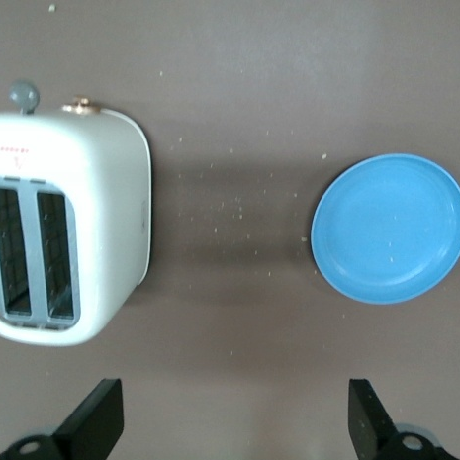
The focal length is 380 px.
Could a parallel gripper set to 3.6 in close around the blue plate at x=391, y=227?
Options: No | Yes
No
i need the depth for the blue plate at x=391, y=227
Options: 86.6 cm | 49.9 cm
49.9 cm
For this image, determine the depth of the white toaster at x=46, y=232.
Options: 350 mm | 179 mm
350 mm
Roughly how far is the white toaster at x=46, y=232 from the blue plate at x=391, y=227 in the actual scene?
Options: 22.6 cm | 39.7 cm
39.7 cm
